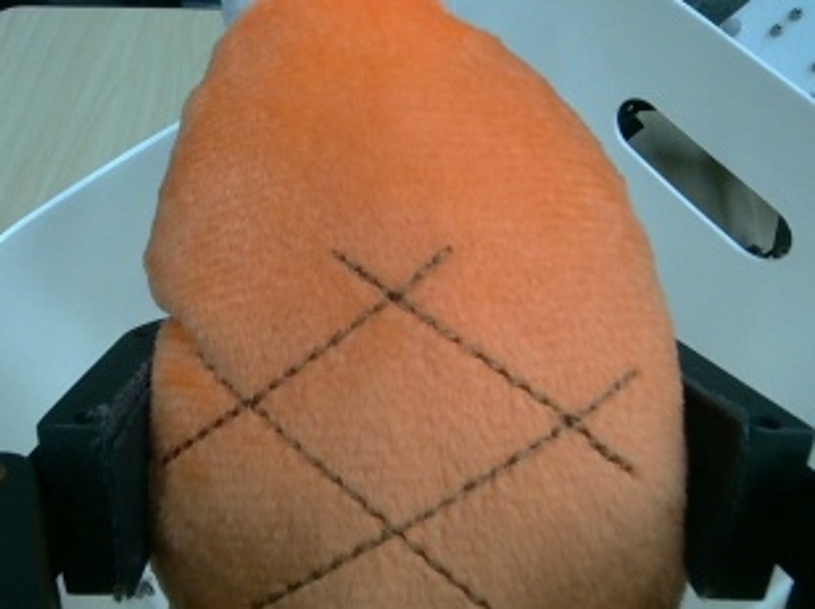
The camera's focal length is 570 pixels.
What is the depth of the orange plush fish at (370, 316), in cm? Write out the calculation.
True size: about 6.0 cm
Edges: (170, 316), (665, 316)
Apparent size = 665 - 170 = 495 px
Depth = focal length * true size / apparent size = 570 * 6.0 / 495 = 6.9 cm
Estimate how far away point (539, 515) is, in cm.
6.1
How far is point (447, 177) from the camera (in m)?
0.065
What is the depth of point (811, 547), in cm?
6.5
